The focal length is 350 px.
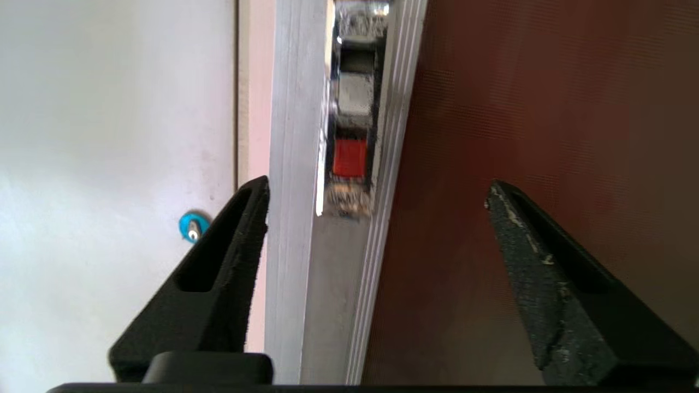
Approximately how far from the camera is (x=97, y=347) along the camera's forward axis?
1.977 feet

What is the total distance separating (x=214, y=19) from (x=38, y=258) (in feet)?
1.60

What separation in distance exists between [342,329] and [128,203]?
1.378 feet

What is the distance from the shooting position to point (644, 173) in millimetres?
228

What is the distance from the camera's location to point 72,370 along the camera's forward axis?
629 millimetres

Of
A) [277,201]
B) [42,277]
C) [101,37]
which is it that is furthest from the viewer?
[42,277]

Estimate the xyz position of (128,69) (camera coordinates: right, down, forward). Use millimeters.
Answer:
(-277, -156, 435)

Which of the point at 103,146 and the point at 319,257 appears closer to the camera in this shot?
the point at 319,257

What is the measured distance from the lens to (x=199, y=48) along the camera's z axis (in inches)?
16.29

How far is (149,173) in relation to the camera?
1.578 ft

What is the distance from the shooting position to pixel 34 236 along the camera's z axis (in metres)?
0.55

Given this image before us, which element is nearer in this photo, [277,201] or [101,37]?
[277,201]

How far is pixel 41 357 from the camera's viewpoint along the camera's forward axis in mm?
629

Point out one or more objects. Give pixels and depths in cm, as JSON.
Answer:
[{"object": "silver door stile", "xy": [297, 245], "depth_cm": 22.0}]

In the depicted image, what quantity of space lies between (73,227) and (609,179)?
0.67 meters

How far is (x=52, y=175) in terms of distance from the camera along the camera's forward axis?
1.655ft

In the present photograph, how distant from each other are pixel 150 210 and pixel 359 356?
399mm

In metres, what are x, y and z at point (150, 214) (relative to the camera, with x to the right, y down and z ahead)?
(-0.288, 0.028, 0.502)
